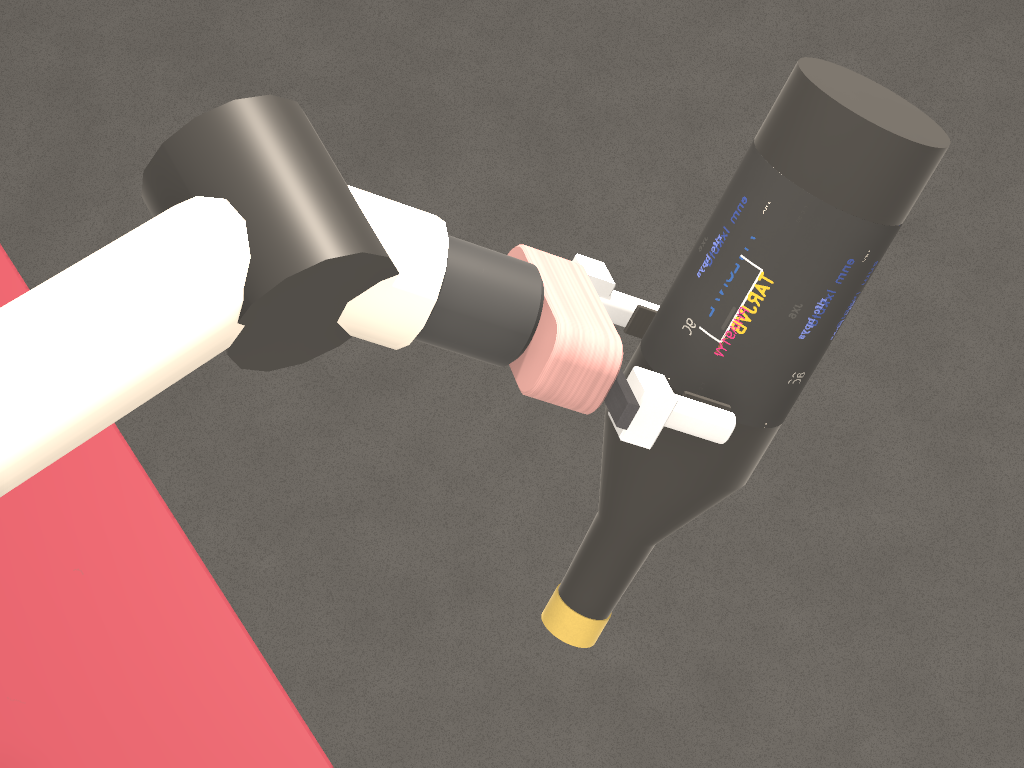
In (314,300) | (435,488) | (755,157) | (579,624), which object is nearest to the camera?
(314,300)

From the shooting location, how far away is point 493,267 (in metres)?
0.95

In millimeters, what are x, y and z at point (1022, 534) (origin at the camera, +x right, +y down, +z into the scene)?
(511, 151, 2180)

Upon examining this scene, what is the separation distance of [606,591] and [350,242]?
0.826 feet

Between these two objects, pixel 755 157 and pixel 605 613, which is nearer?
pixel 755 157

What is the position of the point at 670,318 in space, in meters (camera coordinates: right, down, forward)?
(0.072, -0.030, 0.987)

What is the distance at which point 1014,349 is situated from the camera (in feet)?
7.45

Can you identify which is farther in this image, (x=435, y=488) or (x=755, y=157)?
(x=435, y=488)

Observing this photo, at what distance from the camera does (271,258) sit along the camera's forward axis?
87.6 centimetres

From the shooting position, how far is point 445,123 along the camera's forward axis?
2385 mm

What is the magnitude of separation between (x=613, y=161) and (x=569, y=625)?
136.0cm

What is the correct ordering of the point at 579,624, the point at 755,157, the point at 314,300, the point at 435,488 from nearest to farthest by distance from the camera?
the point at 314,300, the point at 755,157, the point at 579,624, the point at 435,488

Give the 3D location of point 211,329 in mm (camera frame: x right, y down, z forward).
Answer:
(-120, -22, 870)

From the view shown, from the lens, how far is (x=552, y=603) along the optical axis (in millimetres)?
1063

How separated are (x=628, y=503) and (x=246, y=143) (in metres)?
0.26

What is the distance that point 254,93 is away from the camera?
7.875 ft

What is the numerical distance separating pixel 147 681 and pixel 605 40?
4.700ft

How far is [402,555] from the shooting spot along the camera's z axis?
7.107 ft

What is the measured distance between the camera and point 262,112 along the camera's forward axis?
2.985ft

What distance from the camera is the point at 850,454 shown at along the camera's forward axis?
7.274 feet

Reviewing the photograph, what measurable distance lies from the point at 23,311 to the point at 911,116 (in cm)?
39.8

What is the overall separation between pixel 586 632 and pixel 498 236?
1297mm

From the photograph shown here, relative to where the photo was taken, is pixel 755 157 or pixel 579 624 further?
pixel 579 624
